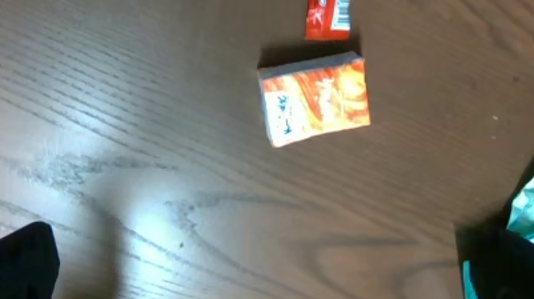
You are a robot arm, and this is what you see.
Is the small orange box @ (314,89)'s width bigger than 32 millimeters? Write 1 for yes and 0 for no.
1
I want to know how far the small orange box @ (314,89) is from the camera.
29.4 centimeters
